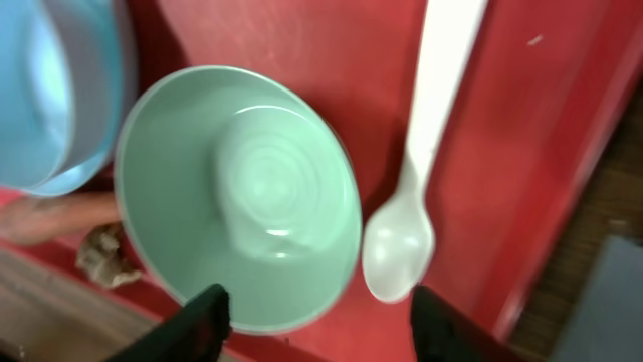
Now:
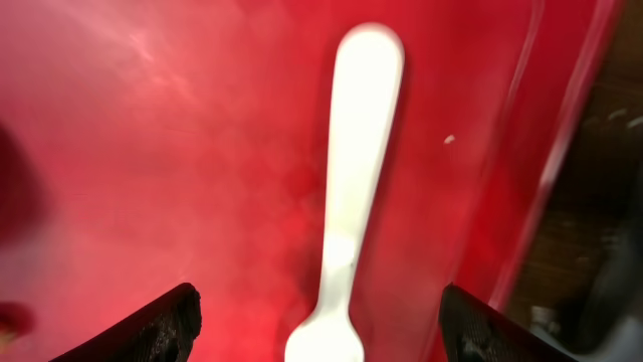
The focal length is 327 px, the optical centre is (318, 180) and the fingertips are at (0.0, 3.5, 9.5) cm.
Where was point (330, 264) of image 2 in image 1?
[413, 147]
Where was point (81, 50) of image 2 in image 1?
out of view
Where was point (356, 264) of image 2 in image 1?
[436, 152]
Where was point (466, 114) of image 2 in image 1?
[559, 13]
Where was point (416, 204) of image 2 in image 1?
[496, 101]
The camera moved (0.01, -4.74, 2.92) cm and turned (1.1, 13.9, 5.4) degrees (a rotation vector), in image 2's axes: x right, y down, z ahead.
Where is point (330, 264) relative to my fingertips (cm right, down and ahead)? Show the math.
Same point in image 1: (413, 147)
Lens distortion: small
With the camera's turn undone = (413, 147) rotated by (-1.1, -13.9, -5.4) degrees = (328, 150)
Parallax in y = 150 - 264 = -114 px
Pixels from centre = 150 - 180 = -30 px
Depth = (focal length × move down - pixels from centre × move ahead) / parallax = (327 × (-4.74) - (-30) × 2.92) / (-114) = (-1549.98 - (-87.6)) / (-114) = -1462.38 / (-114) = 12.8 cm
Right of the camera = (x - centre x) × depth / focal length = (330 - 318) × 12.8 / 327 = 0.5 cm
Down from the camera = (y - centre y) × depth / focal length = (264 - 180) × 12.8 / 327 = 3.3 cm
Offset = (right, down, depth) - fingertips = (0.5, 3.3, 12.8) - (0.0, 3.5, 9.5) = (0.5, -0.2, 3.3) cm
Is that point where the fingertips would close? no
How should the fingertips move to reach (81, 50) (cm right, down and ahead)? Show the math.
Same point in image 1: out of view, so can't triangulate
Depth by eye ≈ 12.4 cm
Right of the camera = (x - centre x) × depth / focal length = (81 - 318) × 12.4 / 327 = -9.0 cm
Down from the camera = (y - centre y) × depth / focal length = (50 - 180) × 12.4 / 327 = -4.9 cm
Offset = (right, down, depth) - fingertips = (-9.0, -4.9, 12.4) - (0.0, 3.5, 9.5) = (-9.0, -8.4, 2.9) cm
Is that point where the fingertips would close? no
